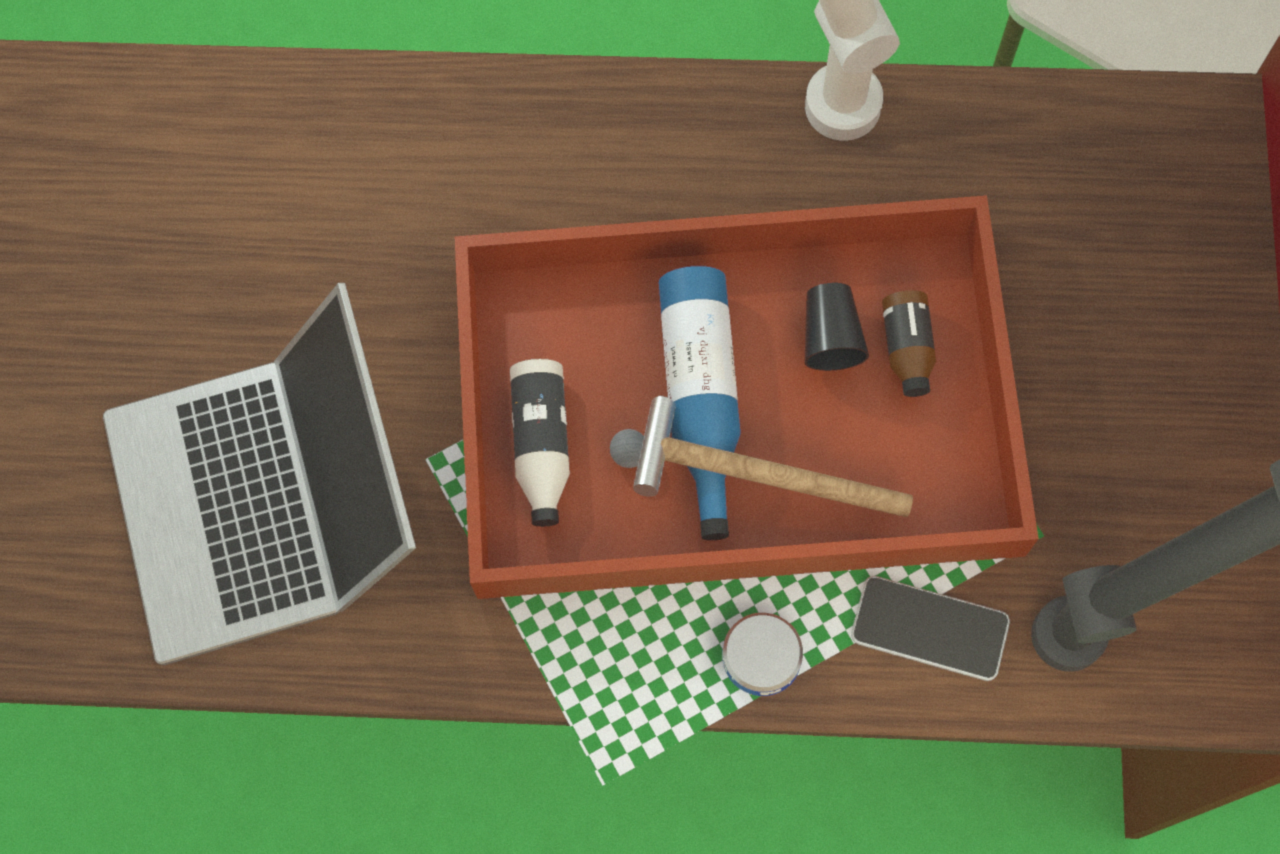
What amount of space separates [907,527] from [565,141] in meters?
0.613

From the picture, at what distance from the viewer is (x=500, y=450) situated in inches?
78.17

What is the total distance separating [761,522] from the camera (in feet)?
6.405

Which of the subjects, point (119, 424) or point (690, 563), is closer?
point (690, 563)

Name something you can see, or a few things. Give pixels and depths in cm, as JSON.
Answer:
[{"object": "hammer", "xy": [748, 468], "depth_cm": 189.5}, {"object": "ball", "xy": [626, 448], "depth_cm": 193.9}]

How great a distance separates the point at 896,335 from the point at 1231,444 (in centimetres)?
39.2

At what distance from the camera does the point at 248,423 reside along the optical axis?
199.3cm

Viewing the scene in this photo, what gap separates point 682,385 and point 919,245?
34.5 centimetres

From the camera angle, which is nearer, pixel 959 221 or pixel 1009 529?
pixel 1009 529

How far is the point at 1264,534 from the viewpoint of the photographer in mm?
1494

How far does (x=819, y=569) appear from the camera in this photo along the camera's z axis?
6.306 ft

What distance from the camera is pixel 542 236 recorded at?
6.524 feet

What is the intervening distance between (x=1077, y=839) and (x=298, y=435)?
4.530 feet

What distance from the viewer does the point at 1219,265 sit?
6.691ft

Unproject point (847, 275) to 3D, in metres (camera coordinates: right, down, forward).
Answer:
(0.239, -0.175, 2.043)

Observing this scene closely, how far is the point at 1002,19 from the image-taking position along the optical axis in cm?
310.0

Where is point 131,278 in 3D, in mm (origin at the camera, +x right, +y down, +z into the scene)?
(-593, -173, 2066)
